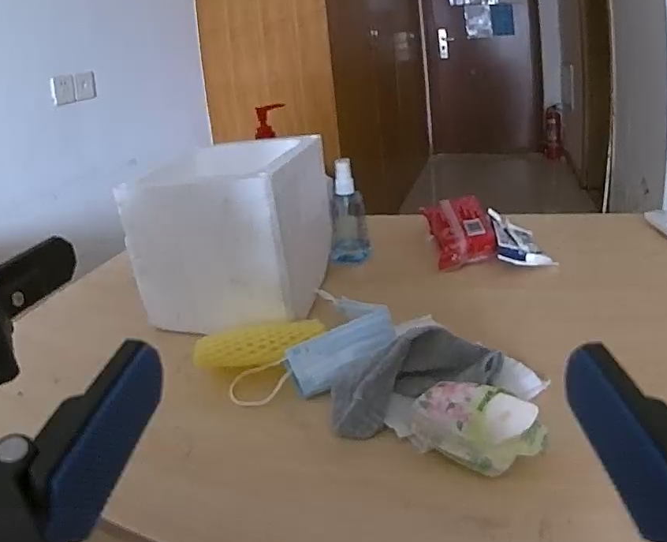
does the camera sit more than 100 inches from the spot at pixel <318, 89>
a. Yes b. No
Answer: b
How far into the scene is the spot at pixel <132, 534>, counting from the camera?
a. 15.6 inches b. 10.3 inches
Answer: b
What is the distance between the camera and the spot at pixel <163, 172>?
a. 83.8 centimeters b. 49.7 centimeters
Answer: b
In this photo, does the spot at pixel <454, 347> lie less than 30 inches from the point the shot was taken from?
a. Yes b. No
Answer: a
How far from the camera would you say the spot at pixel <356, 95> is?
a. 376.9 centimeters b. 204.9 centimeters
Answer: b
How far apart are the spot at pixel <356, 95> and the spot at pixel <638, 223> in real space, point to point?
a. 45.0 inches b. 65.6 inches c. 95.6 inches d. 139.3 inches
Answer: b
